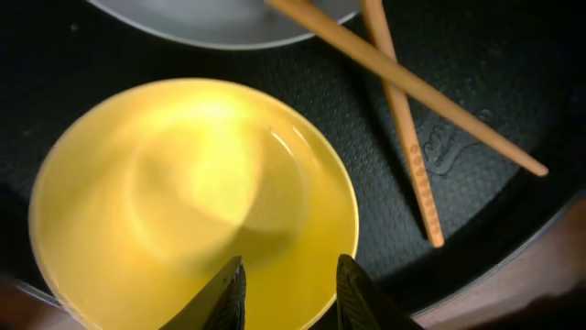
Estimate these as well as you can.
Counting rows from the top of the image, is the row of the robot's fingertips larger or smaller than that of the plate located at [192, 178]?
Larger

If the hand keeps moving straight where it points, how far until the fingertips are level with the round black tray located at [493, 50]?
9.4 cm

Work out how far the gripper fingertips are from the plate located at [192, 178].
6.9 cm

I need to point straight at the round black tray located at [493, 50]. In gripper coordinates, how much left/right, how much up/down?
10.5 cm right, 5.8 cm up

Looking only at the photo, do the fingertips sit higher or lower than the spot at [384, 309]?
Higher

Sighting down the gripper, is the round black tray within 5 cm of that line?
No

